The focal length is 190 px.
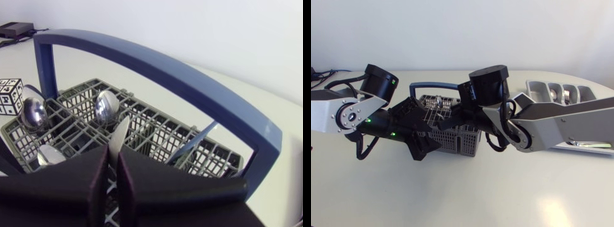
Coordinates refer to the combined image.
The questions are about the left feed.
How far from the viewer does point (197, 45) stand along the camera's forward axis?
0.58m

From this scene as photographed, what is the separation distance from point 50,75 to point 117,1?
550 mm

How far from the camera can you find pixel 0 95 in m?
0.29

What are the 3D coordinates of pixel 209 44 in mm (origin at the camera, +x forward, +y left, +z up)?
(562, -191, 212)

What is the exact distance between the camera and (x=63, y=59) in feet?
1.80

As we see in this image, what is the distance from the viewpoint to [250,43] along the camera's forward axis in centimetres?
50.2

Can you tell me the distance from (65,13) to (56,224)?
866 mm

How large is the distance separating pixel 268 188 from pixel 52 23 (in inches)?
39.09

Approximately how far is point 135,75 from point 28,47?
0.49 m

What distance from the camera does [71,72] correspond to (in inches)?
19.16

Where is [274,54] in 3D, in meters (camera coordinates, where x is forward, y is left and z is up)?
(0.486, -0.395, 0.168)

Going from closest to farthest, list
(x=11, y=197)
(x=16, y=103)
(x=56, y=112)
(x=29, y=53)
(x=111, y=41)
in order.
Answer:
(x=11, y=197) → (x=111, y=41) → (x=56, y=112) → (x=16, y=103) → (x=29, y=53)

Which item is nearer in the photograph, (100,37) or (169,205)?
(169,205)

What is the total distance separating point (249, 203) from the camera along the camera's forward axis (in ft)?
0.84

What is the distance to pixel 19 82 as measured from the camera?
333 millimetres

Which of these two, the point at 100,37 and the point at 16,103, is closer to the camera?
the point at 100,37

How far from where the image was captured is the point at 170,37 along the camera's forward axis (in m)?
0.60
